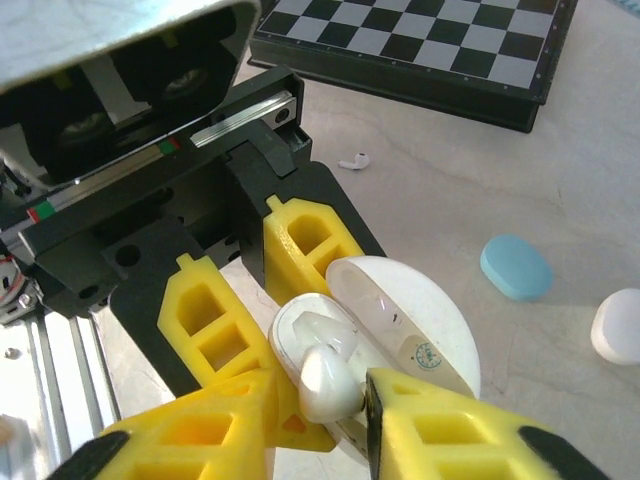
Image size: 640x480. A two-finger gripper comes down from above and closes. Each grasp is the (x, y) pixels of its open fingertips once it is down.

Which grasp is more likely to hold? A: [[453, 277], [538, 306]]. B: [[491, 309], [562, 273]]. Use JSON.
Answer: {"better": "B", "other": "slips"}

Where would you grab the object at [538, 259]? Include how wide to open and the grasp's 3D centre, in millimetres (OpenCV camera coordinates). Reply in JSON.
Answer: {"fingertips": [[477, 235], [543, 318]], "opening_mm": 88, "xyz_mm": [168, 29, 340]}

